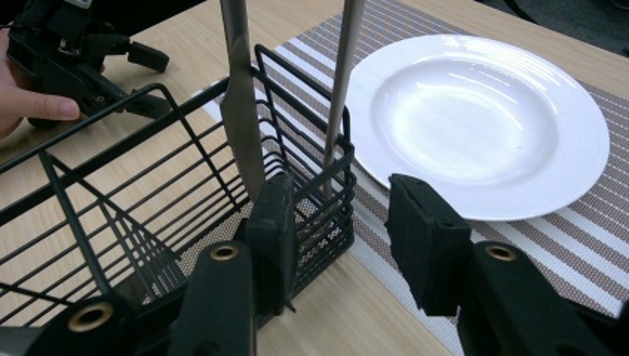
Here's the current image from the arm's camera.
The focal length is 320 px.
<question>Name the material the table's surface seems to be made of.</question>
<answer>Light wood or wood laminate</answer>
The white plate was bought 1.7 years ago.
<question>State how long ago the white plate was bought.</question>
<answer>1.7 years ago</answer>
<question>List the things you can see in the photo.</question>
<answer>A white plate on a striped placemat, a black wire basket holding metal utensils, black gripper jaws, and a hand by another black device are on or above a wooden table.</answer>
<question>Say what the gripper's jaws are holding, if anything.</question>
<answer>The jaws are open with nothing held between them.</answer>
<question>Camera distance of the point located at (239, 95)? In centimeters, please.</question>
<answer>about 17.0 cm</answer>
